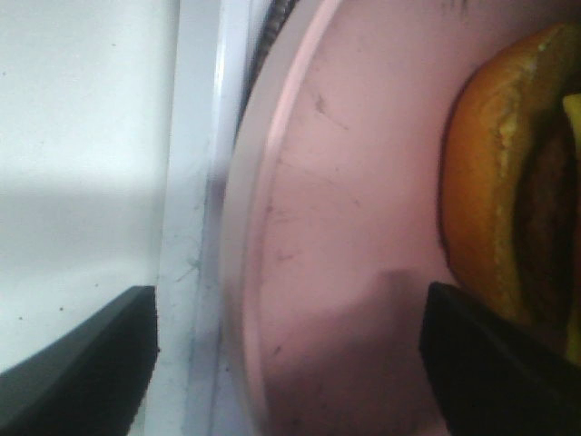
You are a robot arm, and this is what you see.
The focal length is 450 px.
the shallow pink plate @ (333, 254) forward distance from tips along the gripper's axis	0.6 inches.
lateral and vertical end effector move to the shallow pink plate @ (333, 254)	Right: 0.5 inches, up: 0.4 inches.
